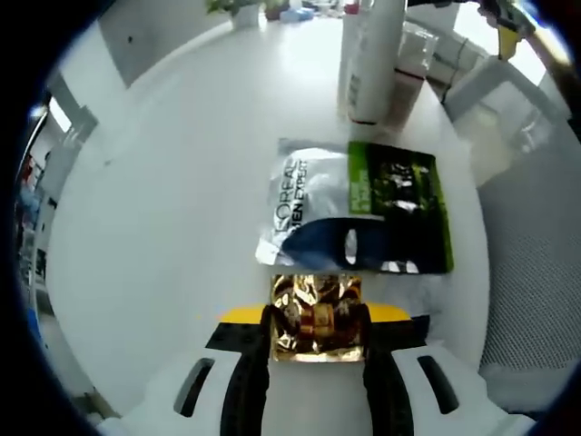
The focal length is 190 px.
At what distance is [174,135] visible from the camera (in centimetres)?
19.4

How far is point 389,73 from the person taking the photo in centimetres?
9.4

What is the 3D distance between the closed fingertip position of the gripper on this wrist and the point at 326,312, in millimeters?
18

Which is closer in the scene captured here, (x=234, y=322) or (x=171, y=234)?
(x=234, y=322)

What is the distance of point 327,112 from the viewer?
7.40 inches

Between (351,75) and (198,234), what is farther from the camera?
(198,234)

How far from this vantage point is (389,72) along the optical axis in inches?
3.66

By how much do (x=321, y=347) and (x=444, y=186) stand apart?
176mm

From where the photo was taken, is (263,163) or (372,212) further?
(263,163)

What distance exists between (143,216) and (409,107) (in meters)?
0.283

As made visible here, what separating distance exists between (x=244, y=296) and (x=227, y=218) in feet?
0.209

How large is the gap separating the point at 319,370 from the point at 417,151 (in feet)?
0.691

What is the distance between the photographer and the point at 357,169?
156 millimetres

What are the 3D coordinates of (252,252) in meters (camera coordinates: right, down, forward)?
(-0.041, 0.022, 0.137)

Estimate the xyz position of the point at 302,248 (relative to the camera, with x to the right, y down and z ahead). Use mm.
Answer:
(-4, 17, 135)

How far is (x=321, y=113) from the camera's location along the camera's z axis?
0.188m

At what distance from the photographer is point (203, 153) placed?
17.6cm

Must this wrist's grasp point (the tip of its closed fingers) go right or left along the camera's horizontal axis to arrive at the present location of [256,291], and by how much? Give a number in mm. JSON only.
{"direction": "left", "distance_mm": 34}

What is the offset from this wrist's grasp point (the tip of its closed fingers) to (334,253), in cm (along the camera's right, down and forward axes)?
(2.1, -2.9, 0.9)

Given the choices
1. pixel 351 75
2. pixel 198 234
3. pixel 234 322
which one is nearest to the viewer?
pixel 234 322

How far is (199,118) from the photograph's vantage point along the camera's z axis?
0.659ft

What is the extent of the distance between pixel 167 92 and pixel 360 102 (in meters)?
0.424

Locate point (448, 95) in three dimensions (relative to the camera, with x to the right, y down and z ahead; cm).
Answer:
(22.4, -20.4, 19.3)

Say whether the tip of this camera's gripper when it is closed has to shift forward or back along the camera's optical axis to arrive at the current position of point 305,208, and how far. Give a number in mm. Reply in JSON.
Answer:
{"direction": "forward", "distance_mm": 22}

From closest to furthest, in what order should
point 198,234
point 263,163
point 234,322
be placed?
point 234,322 < point 198,234 < point 263,163

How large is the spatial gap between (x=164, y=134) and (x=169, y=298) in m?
0.224

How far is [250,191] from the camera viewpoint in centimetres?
15.6
